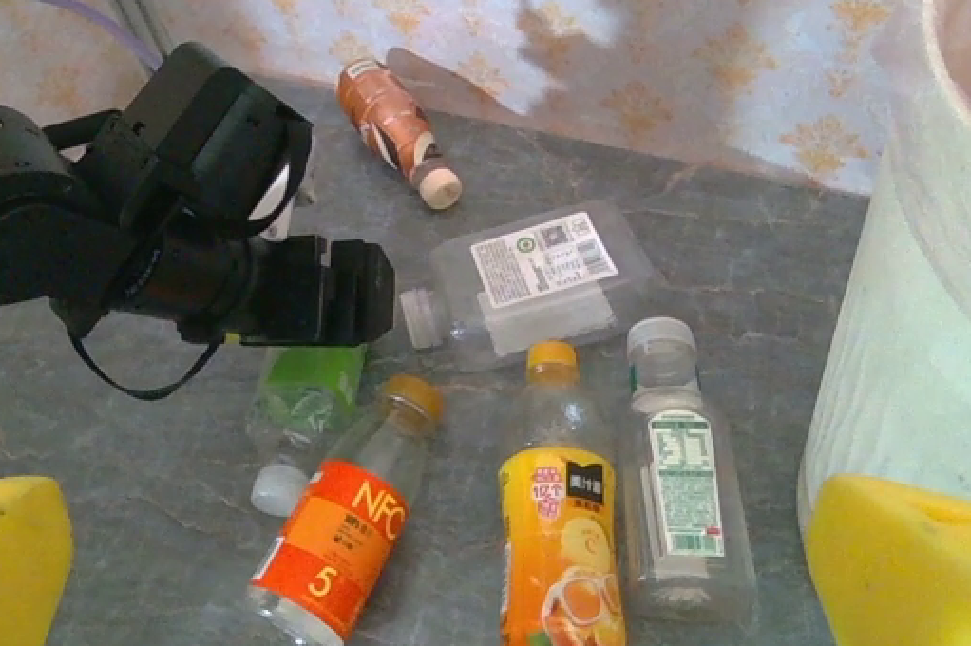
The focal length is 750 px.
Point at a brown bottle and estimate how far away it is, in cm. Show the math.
Location: (390, 124)
Edge pixels: (375, 152), (425, 118)
Span in pixels = √((425 − 375)² + (152 − 118)²) = 60 px
Real span ≈ 5.2 cm
Distance from the camera = focal length × real span ÷ span in pixels = 750 × 5.2 ÷ 60 = 65.0 cm
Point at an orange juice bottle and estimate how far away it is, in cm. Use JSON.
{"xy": [565, 540], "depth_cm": 36.0}
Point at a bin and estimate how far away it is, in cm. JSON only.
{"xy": [941, 276], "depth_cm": 22.4}
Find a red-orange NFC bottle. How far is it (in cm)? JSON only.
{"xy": [333, 540], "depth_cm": 38.0}
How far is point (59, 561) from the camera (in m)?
0.09
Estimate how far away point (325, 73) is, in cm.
77.2
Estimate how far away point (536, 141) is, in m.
0.66
